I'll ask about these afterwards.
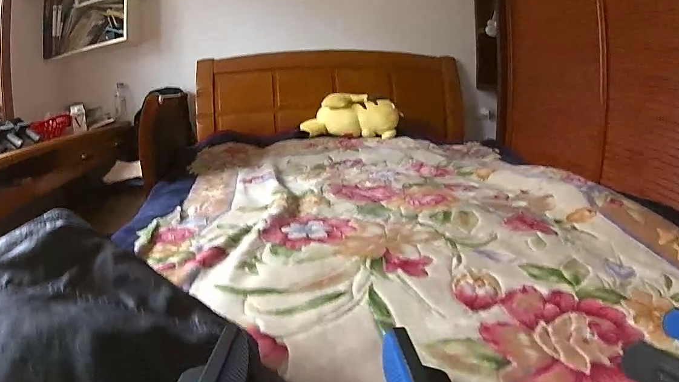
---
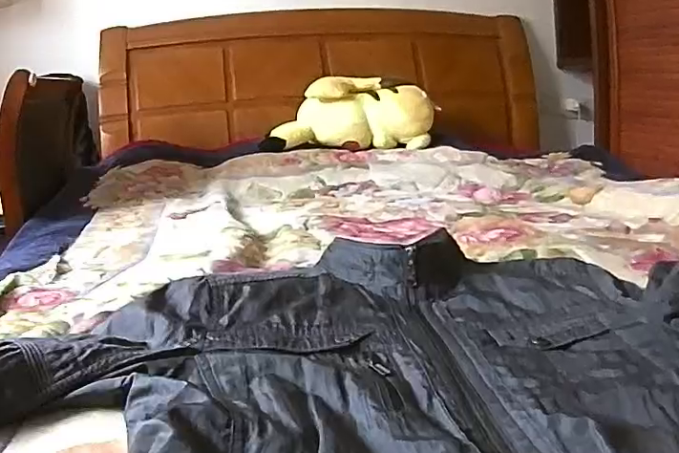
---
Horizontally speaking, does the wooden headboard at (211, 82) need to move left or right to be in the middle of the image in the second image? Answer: right
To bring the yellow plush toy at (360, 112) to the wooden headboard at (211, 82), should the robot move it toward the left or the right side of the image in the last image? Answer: left
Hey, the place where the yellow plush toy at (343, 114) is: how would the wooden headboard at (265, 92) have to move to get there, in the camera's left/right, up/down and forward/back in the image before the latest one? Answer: right: 37.6 cm; down: 17.7 cm; back: 14.5 cm
